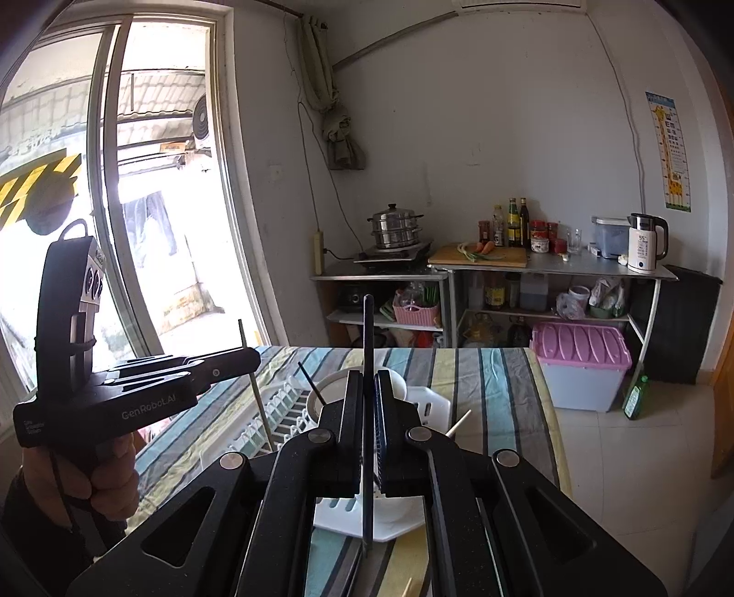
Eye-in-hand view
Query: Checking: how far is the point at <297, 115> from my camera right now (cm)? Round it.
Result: 127 centimetres.
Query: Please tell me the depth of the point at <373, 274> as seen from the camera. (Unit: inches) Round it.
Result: 53 inches.
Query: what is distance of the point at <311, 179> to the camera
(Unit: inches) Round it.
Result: 57 inches.
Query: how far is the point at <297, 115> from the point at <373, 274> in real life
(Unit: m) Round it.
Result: 1.01 metres.
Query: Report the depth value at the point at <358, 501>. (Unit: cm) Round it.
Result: 30 centimetres.
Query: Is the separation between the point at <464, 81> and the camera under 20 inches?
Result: No.
